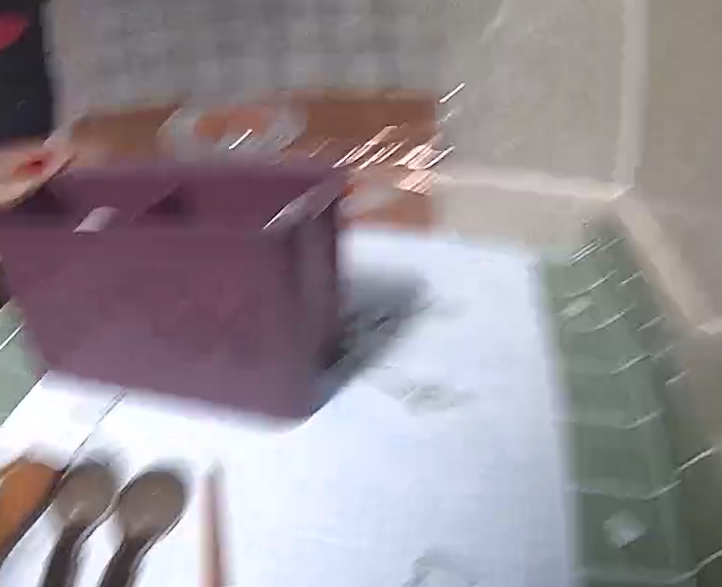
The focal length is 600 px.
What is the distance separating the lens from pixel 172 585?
20.0cm

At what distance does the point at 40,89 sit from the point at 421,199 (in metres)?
0.349

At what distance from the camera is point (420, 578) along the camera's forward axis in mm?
206

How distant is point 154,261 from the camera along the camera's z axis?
0.252m

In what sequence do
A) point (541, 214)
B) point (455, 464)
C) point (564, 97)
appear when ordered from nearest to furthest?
point (455, 464) < point (564, 97) < point (541, 214)

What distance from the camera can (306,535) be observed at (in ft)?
0.736

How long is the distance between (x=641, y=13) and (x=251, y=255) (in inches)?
13.74

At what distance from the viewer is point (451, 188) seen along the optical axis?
0.466 metres

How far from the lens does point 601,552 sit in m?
0.216

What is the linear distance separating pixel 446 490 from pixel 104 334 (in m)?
0.184

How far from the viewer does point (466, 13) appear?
410 millimetres

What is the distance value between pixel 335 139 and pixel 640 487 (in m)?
0.337

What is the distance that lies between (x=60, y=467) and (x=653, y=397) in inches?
12.08

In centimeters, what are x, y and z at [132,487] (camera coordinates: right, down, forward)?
(-10.3, 8.5, 24.6)

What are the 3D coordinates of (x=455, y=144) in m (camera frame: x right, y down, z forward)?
(0.075, -0.118, 0.458)

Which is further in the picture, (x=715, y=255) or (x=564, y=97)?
(x=564, y=97)

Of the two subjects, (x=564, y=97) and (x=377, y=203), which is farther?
(x=377, y=203)

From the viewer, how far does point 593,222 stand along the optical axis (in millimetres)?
447

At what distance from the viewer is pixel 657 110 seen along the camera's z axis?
363 millimetres

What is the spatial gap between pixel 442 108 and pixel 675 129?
0.585ft

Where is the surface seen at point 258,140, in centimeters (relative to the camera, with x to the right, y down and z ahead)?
(-7.9, -12.8, 48.0)

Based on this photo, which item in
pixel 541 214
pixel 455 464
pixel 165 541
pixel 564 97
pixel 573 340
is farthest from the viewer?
pixel 541 214

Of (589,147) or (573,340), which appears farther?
(589,147)
